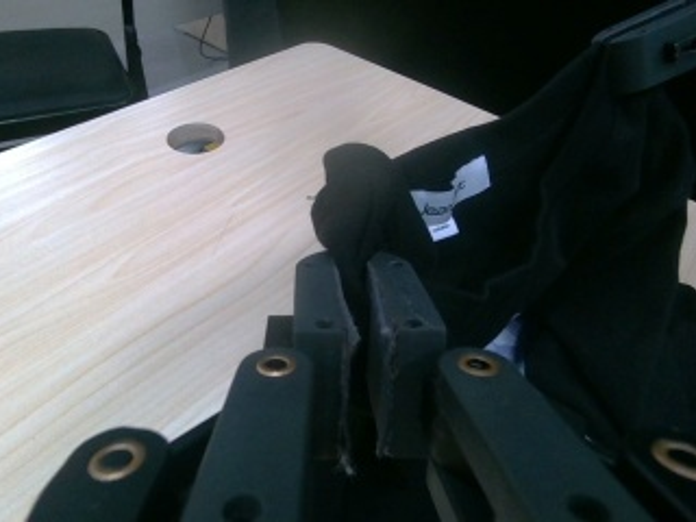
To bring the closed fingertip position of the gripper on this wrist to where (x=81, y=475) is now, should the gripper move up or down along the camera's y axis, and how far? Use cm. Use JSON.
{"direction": "down", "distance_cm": 1.9}

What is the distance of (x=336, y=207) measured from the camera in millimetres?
136

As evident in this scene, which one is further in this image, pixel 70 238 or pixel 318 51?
pixel 318 51

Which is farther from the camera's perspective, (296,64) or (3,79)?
(3,79)

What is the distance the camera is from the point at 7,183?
12.93 inches

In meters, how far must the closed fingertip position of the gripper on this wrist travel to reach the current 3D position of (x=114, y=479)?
0.069

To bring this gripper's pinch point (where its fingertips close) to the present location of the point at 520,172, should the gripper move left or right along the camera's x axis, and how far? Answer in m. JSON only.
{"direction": "right", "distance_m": 0.078}

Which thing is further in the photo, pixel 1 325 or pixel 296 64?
pixel 296 64

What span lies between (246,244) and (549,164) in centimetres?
18.9

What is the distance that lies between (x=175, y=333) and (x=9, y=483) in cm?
10.2

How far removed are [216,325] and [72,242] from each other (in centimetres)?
12.1

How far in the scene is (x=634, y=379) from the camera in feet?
0.878

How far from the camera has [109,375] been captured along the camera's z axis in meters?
0.238

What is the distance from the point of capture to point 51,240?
0.296 m

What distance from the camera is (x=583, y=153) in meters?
0.234

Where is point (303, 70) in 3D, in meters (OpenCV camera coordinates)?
(-0.050, -0.209, 0.513)

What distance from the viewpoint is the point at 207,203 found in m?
0.343

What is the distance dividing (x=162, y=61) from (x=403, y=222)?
1.887 m

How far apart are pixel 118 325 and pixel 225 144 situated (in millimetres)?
197

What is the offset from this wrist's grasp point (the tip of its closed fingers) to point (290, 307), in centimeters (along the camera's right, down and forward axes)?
(-3.5, 2.2, 17.2)

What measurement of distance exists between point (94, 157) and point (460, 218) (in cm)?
30.5

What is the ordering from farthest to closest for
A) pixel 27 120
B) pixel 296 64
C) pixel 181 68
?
pixel 181 68 > pixel 27 120 > pixel 296 64

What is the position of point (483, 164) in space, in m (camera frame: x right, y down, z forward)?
(0.058, -0.042, 0.208)

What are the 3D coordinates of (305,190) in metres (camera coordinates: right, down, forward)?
(-0.034, -0.055, 0.367)

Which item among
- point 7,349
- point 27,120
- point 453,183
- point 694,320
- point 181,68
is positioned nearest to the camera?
point 453,183

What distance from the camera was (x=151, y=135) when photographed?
1.289 feet

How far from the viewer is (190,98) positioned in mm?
445
